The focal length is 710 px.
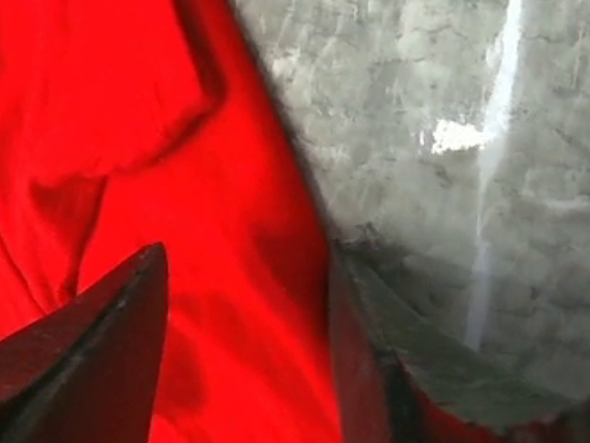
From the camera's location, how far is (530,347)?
124 millimetres

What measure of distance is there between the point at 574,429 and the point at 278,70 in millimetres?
122

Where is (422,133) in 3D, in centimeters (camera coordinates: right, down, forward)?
(2.3, -1.6, 12.7)

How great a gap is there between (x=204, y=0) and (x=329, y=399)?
92 mm

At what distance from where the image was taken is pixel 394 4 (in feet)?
0.40

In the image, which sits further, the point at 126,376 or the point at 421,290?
the point at 421,290

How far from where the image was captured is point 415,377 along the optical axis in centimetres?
8.1

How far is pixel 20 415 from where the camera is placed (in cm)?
6.8

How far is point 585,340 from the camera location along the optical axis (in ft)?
0.38

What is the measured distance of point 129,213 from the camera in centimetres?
20.0

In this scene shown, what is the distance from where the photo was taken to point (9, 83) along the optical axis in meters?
0.23

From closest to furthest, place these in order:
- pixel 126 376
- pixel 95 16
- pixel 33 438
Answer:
pixel 33 438 < pixel 126 376 < pixel 95 16

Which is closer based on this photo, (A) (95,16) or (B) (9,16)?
(A) (95,16)

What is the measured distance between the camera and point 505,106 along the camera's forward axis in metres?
0.11

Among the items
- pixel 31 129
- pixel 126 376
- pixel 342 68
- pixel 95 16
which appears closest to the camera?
pixel 126 376

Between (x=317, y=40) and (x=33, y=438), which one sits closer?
(x=33, y=438)

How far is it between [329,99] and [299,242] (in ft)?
0.10

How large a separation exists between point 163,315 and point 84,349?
0.185 feet

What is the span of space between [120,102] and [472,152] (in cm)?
9.5

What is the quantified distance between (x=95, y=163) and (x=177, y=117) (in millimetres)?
43

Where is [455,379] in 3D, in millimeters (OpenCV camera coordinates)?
(18, 18, 81)

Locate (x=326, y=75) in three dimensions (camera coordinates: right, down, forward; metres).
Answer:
(0.006, -0.029, 0.141)

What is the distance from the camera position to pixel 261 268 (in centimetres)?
16.0
